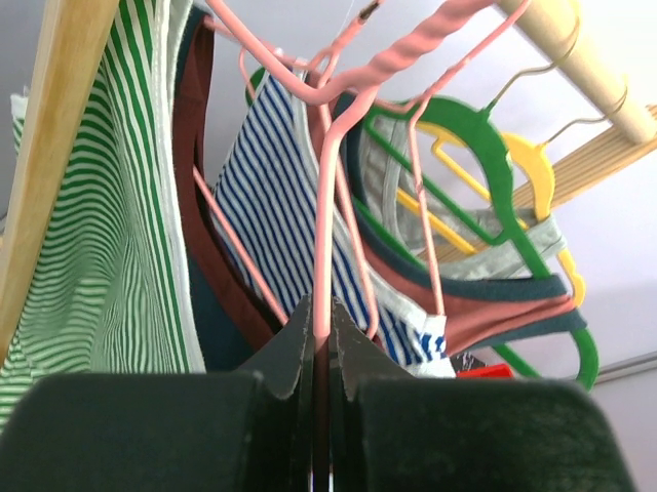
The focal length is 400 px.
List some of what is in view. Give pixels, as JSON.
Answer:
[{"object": "pink hanger", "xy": [325, 205]}, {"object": "yellow hanger", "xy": [534, 163]}, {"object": "green hanger", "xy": [481, 133]}]

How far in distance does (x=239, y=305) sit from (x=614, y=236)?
2.363 feet

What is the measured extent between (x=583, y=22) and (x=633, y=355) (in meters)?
0.964

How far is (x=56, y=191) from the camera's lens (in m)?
0.238

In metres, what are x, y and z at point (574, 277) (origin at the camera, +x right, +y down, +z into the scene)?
(0.286, 0.032, 0.464)

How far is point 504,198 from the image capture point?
30.7 centimetres

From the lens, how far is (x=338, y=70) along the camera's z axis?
573mm

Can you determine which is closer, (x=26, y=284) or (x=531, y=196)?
(x=26, y=284)

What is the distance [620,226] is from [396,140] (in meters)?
0.572

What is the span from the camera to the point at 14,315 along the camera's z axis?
0.341 m

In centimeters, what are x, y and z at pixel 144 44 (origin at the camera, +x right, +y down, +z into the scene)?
(-7.6, -8.4, 16.2)

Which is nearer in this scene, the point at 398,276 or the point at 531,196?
the point at 398,276

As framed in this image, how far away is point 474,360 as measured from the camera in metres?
1.015

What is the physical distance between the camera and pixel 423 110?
0.303m

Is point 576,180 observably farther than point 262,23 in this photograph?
No

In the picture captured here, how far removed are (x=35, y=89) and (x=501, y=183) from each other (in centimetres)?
30.0

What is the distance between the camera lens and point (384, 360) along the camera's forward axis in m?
0.084

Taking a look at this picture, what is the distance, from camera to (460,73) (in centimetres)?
55.1
